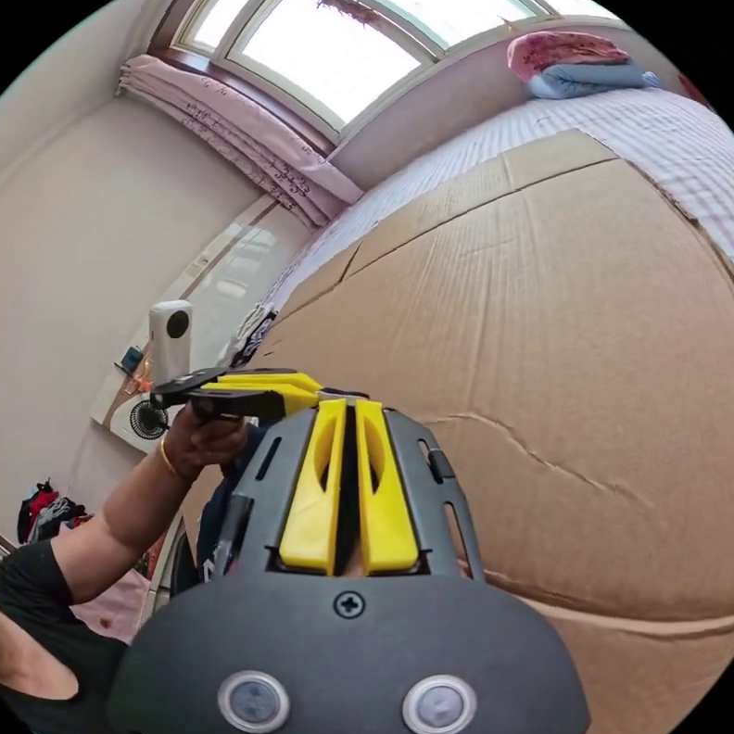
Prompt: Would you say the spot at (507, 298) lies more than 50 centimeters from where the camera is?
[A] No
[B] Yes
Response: [A]

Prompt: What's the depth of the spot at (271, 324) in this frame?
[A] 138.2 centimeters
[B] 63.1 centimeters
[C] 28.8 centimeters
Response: [A]

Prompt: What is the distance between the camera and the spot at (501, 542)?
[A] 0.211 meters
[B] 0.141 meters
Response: [B]

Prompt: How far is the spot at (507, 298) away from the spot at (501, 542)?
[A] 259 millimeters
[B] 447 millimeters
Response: [A]

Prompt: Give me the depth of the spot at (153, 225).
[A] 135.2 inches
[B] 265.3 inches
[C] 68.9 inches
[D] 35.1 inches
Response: [C]

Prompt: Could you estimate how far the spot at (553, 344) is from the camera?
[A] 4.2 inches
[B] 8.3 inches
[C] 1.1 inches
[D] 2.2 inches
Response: [B]

